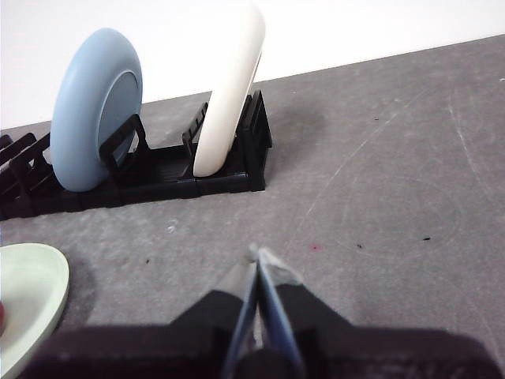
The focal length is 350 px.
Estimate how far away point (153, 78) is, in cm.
76.7
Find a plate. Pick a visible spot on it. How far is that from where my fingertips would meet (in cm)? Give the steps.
Where the fingertips would meet: pixel (258, 257), depth ≈ 13.4 cm
Plate: pixel (100, 90), depth ≈ 36.3 cm
Ahead = object depth - fingertip depth = 36.3 - 13.4 = 22.9 cm
Right of the fingertips ≈ -16.0 cm
Down from the fingertips ≈ -12.5 cm
Total distance = √(ahead² + right² + down²) = √(22.9² + (-16.0)² + (-12.5)²) = 30.6 cm
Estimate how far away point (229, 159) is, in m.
0.402
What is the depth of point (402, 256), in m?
0.279
